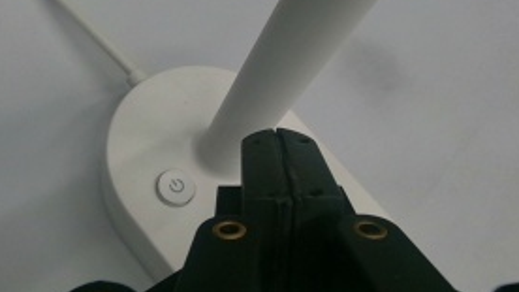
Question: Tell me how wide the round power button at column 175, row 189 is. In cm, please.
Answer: About 1.5 centimetres.

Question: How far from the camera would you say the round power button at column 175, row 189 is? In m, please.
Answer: 0.167 metres from the camera.

